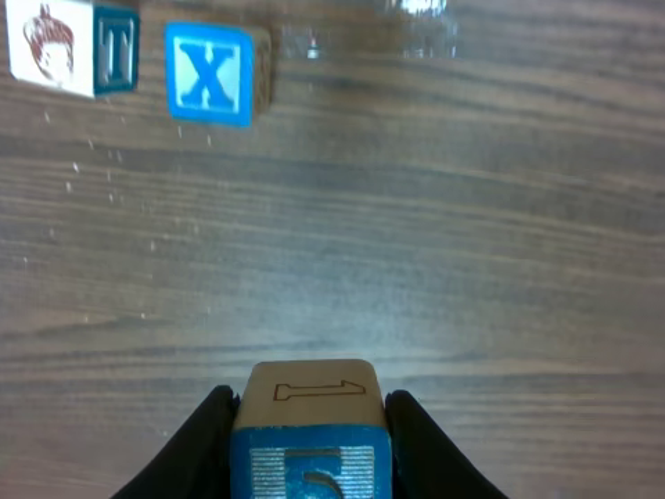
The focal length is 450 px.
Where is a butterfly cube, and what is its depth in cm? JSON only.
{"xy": [309, 434], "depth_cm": 7.4}
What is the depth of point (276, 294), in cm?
22.0
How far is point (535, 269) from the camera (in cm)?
20.2
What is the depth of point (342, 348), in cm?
22.9
